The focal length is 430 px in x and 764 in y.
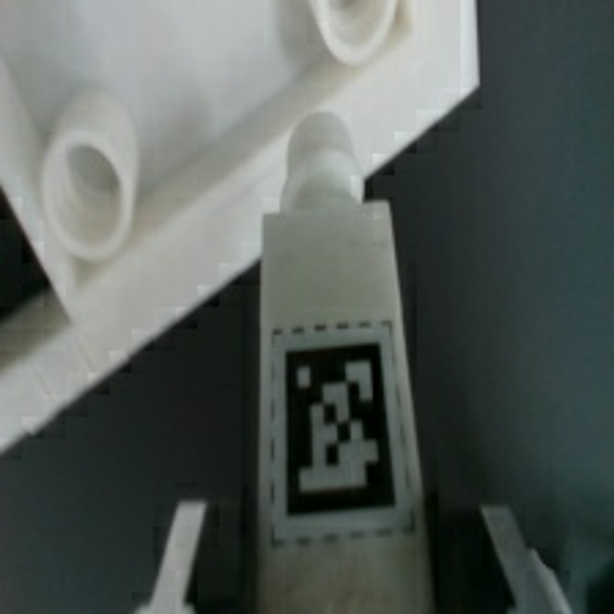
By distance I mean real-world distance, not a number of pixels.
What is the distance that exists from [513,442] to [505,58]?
17.6 cm

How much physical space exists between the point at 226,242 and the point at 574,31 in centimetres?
18.9

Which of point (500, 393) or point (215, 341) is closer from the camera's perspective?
point (215, 341)

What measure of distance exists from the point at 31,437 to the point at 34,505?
31mm

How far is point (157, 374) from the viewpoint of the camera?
0.772 ft

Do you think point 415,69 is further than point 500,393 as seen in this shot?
No

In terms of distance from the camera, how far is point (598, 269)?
28.6 cm

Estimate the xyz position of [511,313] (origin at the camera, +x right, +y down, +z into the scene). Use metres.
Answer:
(0.129, 0.004, 0.281)

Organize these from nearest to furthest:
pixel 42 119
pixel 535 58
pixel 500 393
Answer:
1. pixel 42 119
2. pixel 535 58
3. pixel 500 393

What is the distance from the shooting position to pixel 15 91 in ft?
0.564

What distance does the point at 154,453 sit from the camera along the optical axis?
0.253 m

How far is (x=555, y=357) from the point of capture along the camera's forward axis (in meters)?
0.306

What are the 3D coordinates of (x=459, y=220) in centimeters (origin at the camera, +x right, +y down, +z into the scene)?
(8.4, -2.6, 24.8)

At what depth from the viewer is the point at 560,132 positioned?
244 mm

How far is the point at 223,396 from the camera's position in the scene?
0.250 meters

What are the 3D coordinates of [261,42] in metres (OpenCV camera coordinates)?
(-0.022, -0.064, 0.190)

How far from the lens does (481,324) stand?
0.279 m

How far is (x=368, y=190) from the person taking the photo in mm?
229

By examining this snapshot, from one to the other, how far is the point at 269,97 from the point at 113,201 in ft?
0.238

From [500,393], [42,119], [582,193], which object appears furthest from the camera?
[500,393]

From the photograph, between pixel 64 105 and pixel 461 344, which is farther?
pixel 461 344

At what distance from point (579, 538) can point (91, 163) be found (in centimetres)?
43.1

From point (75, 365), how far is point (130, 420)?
5.2 centimetres
